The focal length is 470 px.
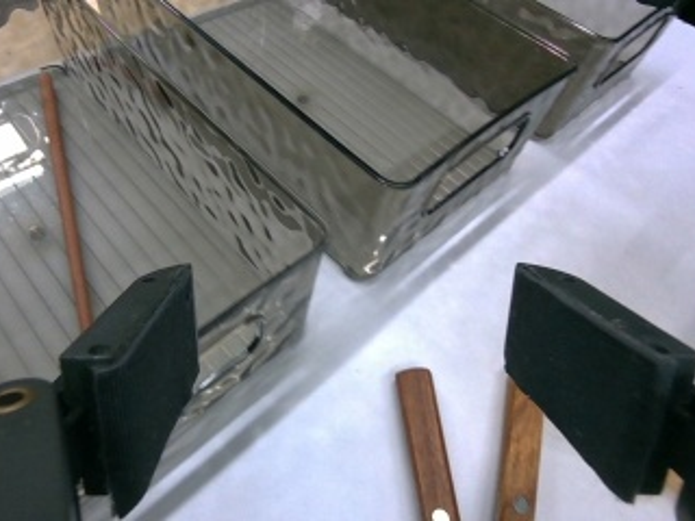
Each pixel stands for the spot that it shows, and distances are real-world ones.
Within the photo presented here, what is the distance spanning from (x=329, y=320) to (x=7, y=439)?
185 millimetres

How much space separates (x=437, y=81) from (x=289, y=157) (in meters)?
0.152

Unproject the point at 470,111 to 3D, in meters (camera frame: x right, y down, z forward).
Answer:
(0.082, -0.100, 0.322)

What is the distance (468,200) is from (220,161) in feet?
0.520

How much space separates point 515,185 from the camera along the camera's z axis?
312mm

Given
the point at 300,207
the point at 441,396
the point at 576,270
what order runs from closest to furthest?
the point at 300,207 → the point at 441,396 → the point at 576,270

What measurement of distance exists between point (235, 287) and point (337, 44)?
230 millimetres

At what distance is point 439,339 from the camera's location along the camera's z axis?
0.240 meters

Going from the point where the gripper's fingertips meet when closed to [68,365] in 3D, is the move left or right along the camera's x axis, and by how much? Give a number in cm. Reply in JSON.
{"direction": "left", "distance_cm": 4.1}

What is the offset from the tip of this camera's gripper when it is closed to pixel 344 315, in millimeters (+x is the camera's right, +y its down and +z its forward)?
(-4, 20, 125)

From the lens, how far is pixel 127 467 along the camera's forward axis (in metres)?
0.067

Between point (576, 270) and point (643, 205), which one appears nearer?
point (576, 270)

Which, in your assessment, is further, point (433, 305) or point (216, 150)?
point (433, 305)

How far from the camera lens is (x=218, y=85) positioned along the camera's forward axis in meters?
0.241

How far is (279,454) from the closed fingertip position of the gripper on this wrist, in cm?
11.5

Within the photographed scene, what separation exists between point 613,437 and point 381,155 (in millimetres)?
247

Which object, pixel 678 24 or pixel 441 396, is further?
pixel 678 24

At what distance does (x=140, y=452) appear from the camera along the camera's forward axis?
0.070m

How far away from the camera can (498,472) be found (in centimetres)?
20.9

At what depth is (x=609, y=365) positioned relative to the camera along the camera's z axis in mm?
77

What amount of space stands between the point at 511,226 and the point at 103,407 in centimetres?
26.6

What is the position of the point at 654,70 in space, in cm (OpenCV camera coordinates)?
(26.0, -16.2, 41.7)

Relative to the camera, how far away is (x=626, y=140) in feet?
1.172

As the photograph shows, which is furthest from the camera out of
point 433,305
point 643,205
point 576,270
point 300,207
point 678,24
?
point 678,24

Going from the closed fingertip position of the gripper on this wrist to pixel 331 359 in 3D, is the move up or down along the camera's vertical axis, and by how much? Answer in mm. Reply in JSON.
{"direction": "down", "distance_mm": 39}

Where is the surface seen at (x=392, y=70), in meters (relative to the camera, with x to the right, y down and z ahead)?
(0.032, -0.141, 0.352)

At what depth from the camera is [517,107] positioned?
230 mm
